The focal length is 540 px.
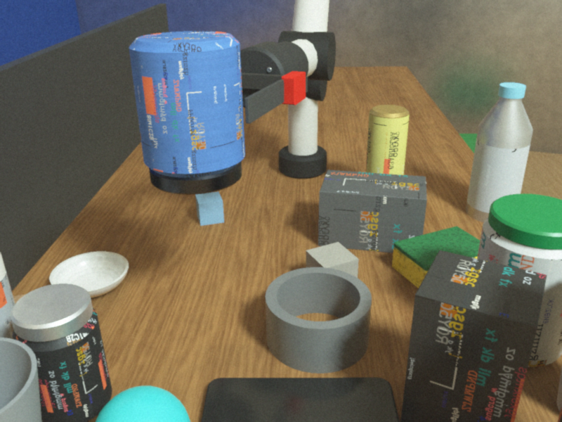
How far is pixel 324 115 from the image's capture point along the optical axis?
117.7cm

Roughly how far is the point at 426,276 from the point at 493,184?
0.362 m

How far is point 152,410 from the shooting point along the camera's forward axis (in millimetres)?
352

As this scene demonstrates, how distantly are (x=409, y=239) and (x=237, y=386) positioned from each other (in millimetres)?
271

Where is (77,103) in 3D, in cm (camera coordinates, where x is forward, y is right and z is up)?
(99.9, -37.5, 19.9)

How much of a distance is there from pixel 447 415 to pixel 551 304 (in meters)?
0.130

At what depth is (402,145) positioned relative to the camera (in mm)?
730

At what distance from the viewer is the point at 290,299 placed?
53.0 centimetres

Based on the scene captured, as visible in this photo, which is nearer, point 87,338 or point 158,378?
point 87,338

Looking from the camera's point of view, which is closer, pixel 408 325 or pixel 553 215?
pixel 553 215

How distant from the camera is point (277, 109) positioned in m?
1.227

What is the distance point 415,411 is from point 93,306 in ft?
1.110

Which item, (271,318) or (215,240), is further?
(215,240)

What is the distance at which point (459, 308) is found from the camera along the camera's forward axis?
1.160 ft

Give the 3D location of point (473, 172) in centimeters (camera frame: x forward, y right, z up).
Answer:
(71.5, 25.4, 5.0)

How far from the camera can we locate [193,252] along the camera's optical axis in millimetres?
659

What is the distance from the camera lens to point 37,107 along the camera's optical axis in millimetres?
853

